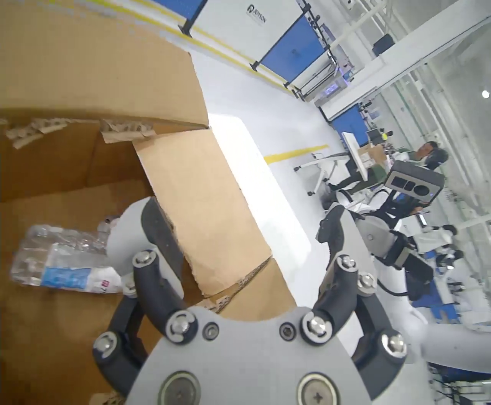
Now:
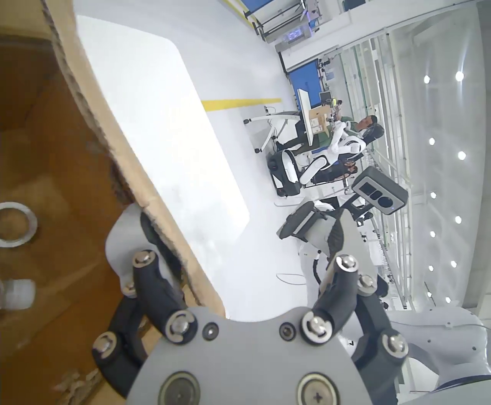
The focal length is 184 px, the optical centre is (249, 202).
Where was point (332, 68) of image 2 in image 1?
[376, 108]
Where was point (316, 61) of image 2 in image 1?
[357, 106]
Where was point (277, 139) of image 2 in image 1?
[329, 181]
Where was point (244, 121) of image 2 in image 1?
[295, 168]
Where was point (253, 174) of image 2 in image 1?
[309, 216]
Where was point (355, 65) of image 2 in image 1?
[400, 99]
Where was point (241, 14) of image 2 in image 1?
[282, 86]
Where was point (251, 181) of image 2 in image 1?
[308, 224]
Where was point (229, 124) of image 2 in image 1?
[281, 173]
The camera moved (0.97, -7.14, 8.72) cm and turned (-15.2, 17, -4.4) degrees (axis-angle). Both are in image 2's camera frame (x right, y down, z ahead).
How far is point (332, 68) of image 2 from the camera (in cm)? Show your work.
Same point in image 1: (376, 108)
Lens distortion: too large to triangulate
Estimated depth ≈ 498.3 cm
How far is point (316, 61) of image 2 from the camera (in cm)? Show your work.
Same point in image 1: (357, 106)
Lens distortion: too large to triangulate
Estimated depth ≈ 460.9 cm
